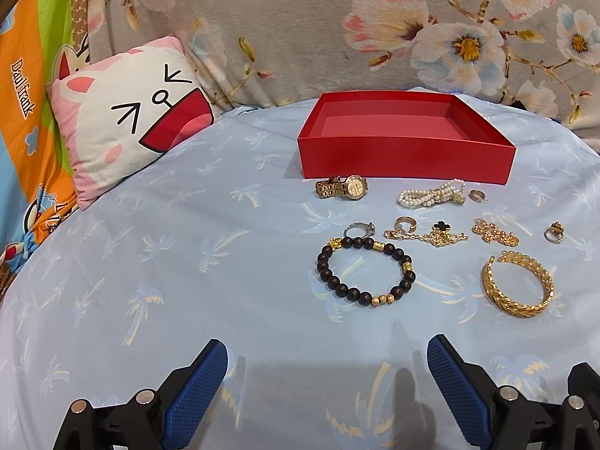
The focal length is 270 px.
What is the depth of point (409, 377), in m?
0.125
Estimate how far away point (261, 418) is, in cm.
11.6
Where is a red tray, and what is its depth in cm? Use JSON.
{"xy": [352, 137], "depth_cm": 24.4}
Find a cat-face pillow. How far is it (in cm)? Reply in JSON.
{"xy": [121, 111], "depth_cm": 33.7}
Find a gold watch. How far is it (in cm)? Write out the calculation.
Pixel: (352, 187)
Endpoints: (315, 187), (367, 187)
Size in pixels = 367 - 315 = 52 px
Physical size ≈ 4.9 cm
Distance = focal length × physical size / size in pixels = 270 × 4.9 / 52 = 25.4 cm
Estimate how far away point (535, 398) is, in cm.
10.0
